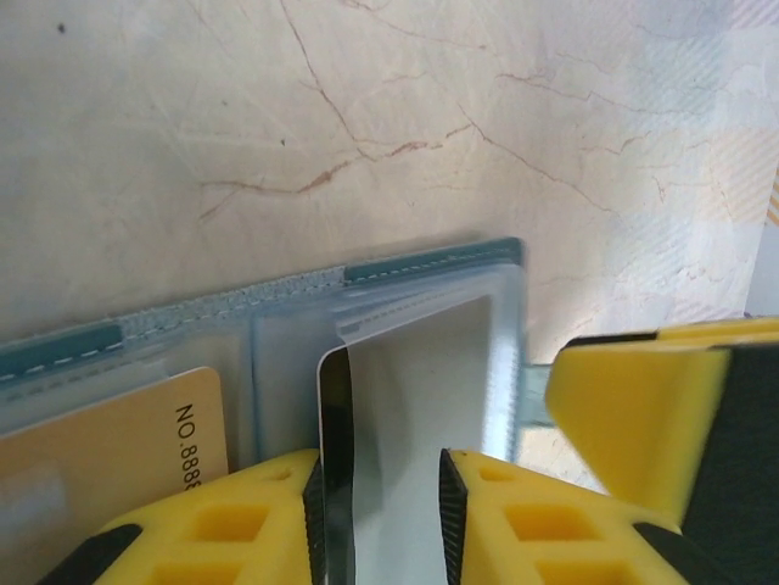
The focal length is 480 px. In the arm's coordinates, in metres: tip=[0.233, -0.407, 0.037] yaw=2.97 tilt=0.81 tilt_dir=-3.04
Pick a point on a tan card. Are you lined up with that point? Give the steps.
Tan card: at (121, 445)
Spot straight below the gripper: (344, 450)
Offset right in the image ≈ -0.042 m
Offset up in the image ≈ 0.019 m
Image right, in the arm's axes = (cos(yaw), sin(yaw)) = (cos(2.97), sin(2.97)) = (-0.985, 0.171)
Image up, in the arm's axes = (-sin(yaw), cos(yaw)) = (-0.171, -0.985)
Move = offset right · image right + offset up · image up = -0.042 · (-0.985, 0.171) + 0.019 · (-0.171, -0.985) = (0.038, -0.026) m
New position = tip + move = (0.233, -0.407) + (0.038, -0.026) = (0.271, -0.433) m
Distance to move = √(0.038² + (-0.026)²) = 0.046 m
Lined up (within 0.02 m)? 0.046 ≥ 0.02, so no
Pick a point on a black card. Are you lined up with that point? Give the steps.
Black card: at (337, 457)
Spot straight below the gripper: (344, 450)
Offset right in the image ≈ -0.003 m
Offset up in the image ≈ -0.001 m
Image right, in the arm's axes = (cos(yaw), sin(yaw)) = (cos(2.97), sin(2.97)) = (-0.985, 0.171)
Image up, in the arm's axes = (-sin(yaw), cos(yaw)) = (-0.171, -0.985)
Move = offset right · image right + offset up · image up = -0.003 · (-0.985, 0.171) + (-0.001) · (-0.171, -0.985) = (0.003, 0.000) m
New position = tip + move = (0.233, -0.407) + (0.003, 0.000) = (0.236, -0.407) m
Distance to move = √(0.003² + 0.000²) = 0.003 m
Lined up (within 0.02 m)? 0.003 < 0.02, so yes
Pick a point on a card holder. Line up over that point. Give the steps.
Card holder: at (420, 260)
Spot straight below the gripper: (344, 450)
Offset right in the image ≈ 0.027 m
Offset up in the image ≈ 0.036 m
Image right, in the arm's axes = (cos(yaw), sin(yaw)) = (cos(2.97), sin(2.97)) = (-0.985, 0.171)
Image up, in the arm's axes = (-sin(yaw), cos(yaw)) = (-0.171, -0.985)
Move = offset right · image right + offset up · image up = 0.027 · (-0.985, 0.171) + 0.036 · (-0.171, -0.985) = (-0.033, -0.031) m
New position = tip + move = (0.233, -0.407) + (-0.033, -0.031) = (0.200, -0.438) m
Distance to move = √((-0.033)² + (-0.031)²) = 0.045 m
Lined up before moving (within 0.02 m)? 0.045 ≥ 0.02, so no
